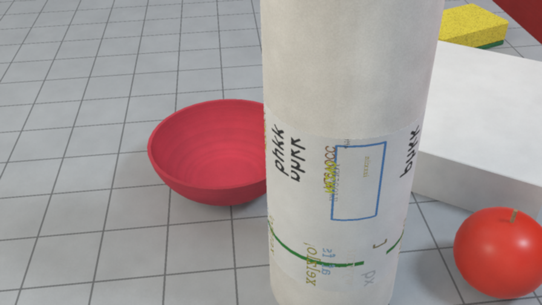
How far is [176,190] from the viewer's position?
1.373ft

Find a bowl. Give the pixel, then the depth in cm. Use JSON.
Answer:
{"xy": [212, 152], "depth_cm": 49.9}

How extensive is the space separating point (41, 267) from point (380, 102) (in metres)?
0.290

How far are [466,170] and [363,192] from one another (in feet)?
0.567

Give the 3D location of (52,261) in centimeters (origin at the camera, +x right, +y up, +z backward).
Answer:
(-16.5, -8.2, -40.7)

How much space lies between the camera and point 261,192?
0.421 metres

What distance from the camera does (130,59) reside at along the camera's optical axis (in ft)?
2.170

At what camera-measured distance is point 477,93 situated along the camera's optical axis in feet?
1.628

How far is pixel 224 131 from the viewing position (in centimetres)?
50.4

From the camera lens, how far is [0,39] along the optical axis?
2.345ft

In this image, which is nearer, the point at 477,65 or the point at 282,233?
the point at 282,233

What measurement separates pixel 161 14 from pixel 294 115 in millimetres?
560

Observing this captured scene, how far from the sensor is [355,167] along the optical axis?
27.0cm

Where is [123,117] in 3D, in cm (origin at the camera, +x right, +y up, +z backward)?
(-15.3, 3.6, -56.0)

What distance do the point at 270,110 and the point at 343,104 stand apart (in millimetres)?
46

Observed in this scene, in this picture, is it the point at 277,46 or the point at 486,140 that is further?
the point at 486,140

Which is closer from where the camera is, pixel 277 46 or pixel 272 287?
pixel 277 46

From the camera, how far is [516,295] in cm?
34.7
